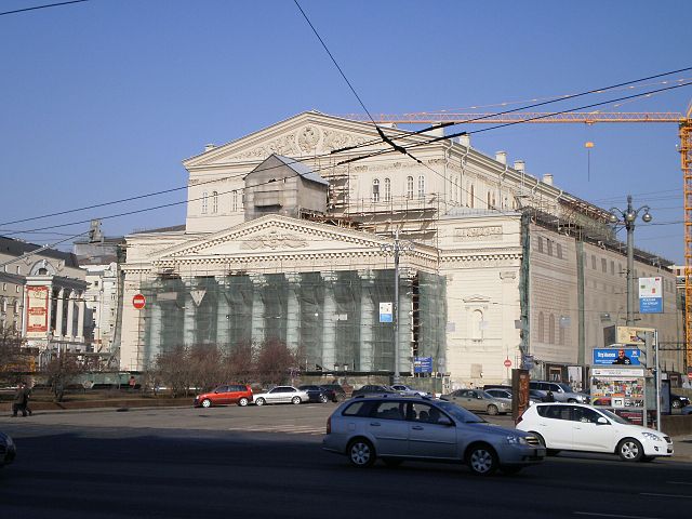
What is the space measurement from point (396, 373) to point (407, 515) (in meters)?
49.3

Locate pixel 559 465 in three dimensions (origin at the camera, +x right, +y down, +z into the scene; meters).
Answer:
(5.70, 5.50, 26.06)

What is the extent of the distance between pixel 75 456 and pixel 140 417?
2280 centimetres

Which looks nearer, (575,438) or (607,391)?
(575,438)

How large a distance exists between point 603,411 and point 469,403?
2889 centimetres

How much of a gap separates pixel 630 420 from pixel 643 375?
1784 millimetres

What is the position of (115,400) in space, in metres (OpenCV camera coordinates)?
(-14.03, 8.57, 59.34)

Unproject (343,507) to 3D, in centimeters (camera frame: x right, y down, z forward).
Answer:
(-4, 404, 1590)

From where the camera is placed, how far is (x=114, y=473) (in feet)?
68.8

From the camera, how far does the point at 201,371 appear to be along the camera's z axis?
7231 centimetres

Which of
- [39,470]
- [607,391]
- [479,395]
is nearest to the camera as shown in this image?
[39,470]

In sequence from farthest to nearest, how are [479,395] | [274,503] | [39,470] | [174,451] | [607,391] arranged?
[479,395], [607,391], [174,451], [39,470], [274,503]

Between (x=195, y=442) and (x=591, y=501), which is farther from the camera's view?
(x=195, y=442)

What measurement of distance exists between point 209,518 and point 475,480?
788 cm

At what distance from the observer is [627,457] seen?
91.9 ft

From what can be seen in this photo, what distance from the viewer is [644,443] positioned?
2777 centimetres

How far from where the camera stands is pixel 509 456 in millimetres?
21547

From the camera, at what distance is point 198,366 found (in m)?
72.6

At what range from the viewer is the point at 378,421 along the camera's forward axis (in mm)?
22641

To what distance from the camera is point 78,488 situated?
712 inches

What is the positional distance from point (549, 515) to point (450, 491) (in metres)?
3.28

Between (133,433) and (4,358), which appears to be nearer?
(133,433)

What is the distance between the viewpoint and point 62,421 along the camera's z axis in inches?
1748
